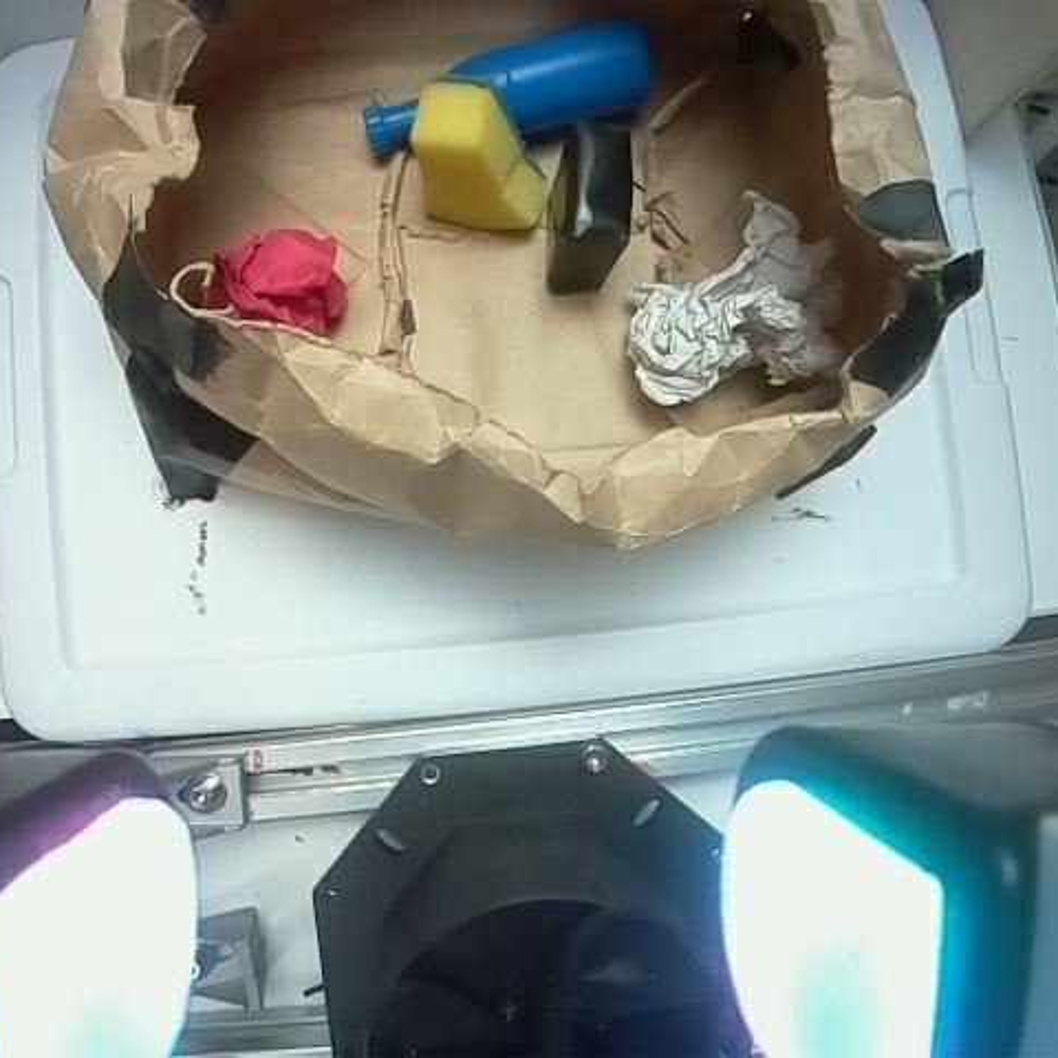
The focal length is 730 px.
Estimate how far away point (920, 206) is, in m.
0.172
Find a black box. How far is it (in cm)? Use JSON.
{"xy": [591, 206], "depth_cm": 24.0}
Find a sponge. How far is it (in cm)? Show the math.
Location: (474, 159)
Endpoints: (479, 84), (479, 230)
Size in pixels = 230 - 84 = 146 px
Physical size ≈ 5.3 cm
Depth = focal length · physical size / size in pixels = 730 · 5.3 / 146 = 26.5 cm
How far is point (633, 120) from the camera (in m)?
0.284
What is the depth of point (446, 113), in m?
0.238
